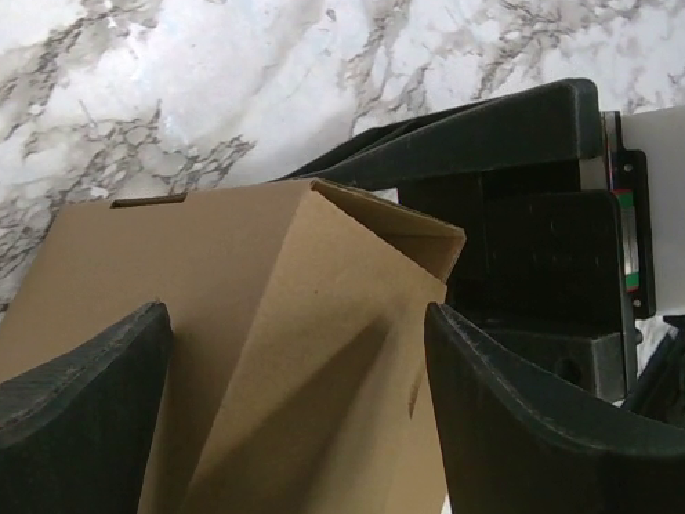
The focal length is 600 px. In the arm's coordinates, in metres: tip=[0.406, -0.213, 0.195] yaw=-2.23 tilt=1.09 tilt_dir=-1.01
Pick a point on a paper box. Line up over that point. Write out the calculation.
Paper box: at (296, 268)
Spot straight below the gripper: (295, 315)
Error right in the picture ≈ -0.007 m
Error up in the picture ≈ 0.011 m
Picture right, in the arm's axes = (cos(yaw), sin(yaw)) = (cos(-2.23), sin(-2.23)) = (-0.612, -0.790)
Picture up, in the arm's axes = (-sin(yaw), cos(yaw)) = (0.790, -0.612)
Move = error right × picture right + error up × picture up = -0.007 × (-0.612, -0.790) + 0.011 × (0.790, -0.612) = (0.013, -0.001) m
Goal = tip + move = (0.406, -0.213) + (0.013, -0.001) = (0.419, -0.214) m
Length of the move = √(0.013² + (-0.001)²) = 0.013 m
Lined up already (within 0.02 m)? 0.013 < 0.02, so yes
